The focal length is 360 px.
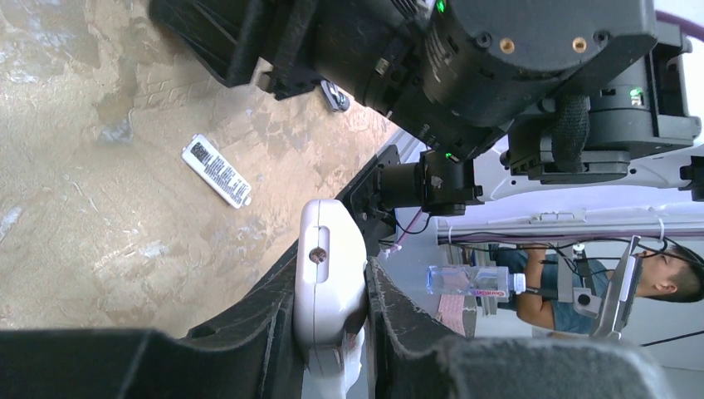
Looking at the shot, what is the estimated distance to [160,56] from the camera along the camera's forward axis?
221 mm

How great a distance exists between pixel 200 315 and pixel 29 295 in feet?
0.315

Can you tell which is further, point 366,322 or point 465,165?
point 465,165

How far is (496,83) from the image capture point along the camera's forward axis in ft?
0.389

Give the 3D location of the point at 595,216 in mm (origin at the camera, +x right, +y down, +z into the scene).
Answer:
(477, 28, 707)

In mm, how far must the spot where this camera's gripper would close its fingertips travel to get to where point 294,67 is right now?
107

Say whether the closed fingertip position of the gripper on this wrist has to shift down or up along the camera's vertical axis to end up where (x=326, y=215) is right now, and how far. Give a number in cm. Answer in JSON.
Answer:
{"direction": "up", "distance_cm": 2.0}

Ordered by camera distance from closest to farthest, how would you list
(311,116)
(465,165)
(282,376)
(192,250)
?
1. (282,376)
2. (192,250)
3. (311,116)
4. (465,165)

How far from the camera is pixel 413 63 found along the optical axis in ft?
0.588

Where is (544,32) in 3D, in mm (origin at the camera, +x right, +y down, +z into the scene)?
(56, -51, 106)

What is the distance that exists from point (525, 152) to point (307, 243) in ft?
0.458

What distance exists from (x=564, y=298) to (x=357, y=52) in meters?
0.816

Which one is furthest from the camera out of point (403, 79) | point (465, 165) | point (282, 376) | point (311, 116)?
point (465, 165)

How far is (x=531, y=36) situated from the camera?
10.6 cm

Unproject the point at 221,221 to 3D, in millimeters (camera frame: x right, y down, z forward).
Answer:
(-99, 14, 257)

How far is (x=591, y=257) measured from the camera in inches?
29.59

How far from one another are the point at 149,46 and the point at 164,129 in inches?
1.97

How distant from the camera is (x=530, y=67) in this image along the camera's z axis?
107mm

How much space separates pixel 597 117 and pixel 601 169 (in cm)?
2.7

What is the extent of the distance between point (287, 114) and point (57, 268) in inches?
8.62

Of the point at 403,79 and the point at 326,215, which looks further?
the point at 403,79

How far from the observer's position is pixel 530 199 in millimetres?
762

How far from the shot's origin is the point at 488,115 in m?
0.141

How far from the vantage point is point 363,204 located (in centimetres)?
46.6

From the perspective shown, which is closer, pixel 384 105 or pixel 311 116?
pixel 384 105

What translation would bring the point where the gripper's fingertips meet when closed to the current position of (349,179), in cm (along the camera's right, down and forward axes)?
(-0.2, -5.3, 30.0)

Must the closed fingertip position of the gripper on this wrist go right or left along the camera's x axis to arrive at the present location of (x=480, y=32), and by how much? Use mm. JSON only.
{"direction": "right", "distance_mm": 45}
